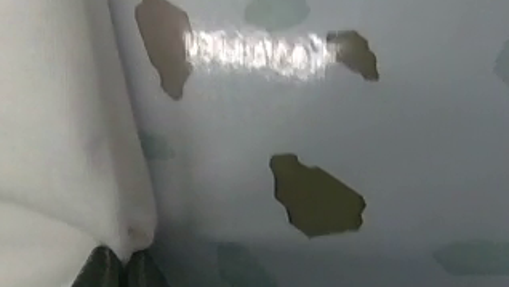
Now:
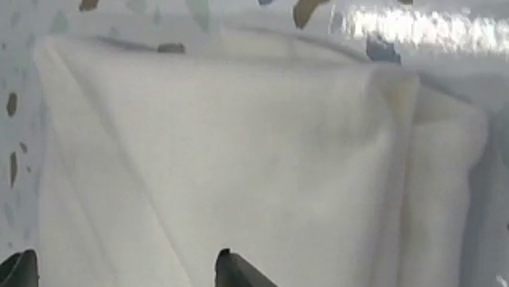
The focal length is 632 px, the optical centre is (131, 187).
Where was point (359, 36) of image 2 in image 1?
out of view
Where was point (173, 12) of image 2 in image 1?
out of view
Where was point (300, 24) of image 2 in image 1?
out of view
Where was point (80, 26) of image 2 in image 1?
out of view
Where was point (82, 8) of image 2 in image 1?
out of view
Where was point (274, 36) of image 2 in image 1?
out of view
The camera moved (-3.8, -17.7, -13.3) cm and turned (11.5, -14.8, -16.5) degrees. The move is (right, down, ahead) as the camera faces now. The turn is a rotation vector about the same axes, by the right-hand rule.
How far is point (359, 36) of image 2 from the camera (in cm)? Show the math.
In image 1: out of view, so can't triangulate
Depth ≈ 21.6 cm
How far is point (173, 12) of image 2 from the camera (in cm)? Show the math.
In image 1: out of view, so can't triangulate
Depth ≈ 29.2 cm
